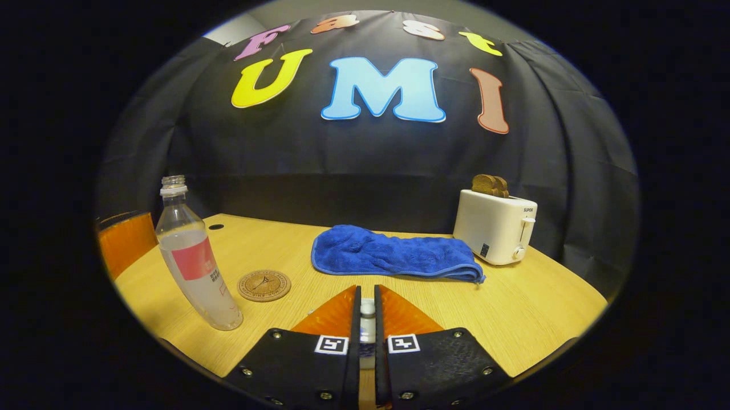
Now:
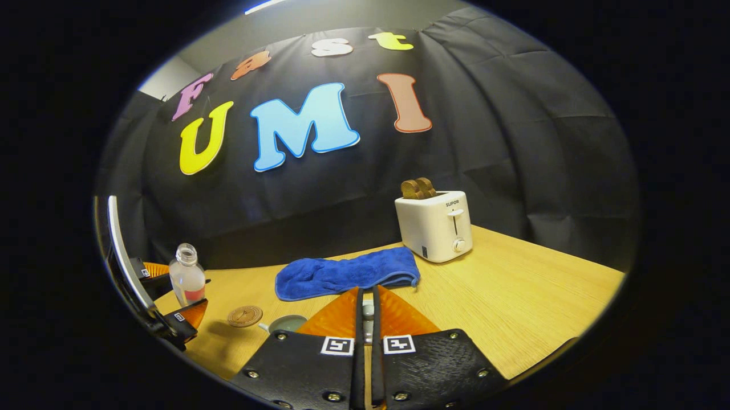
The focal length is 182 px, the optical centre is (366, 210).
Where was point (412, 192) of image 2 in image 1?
[486, 187]
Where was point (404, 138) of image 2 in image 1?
[481, 134]
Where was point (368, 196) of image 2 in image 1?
[435, 178]
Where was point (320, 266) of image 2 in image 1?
[371, 238]
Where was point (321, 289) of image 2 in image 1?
[372, 266]
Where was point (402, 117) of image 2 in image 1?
[486, 113]
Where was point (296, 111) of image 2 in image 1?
[383, 73]
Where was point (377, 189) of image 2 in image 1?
[448, 174]
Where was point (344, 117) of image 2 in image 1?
[434, 93]
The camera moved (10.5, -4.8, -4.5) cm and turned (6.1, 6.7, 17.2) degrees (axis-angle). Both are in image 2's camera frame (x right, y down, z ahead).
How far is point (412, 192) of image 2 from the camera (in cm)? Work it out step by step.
Same point in image 1: (486, 187)
Lens distortion: too large to triangulate
Estimated depth ≈ 45.1 cm
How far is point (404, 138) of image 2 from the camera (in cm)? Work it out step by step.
Same point in image 1: (481, 134)
Lens distortion: too large to triangulate
Estimated depth ≈ 58.2 cm
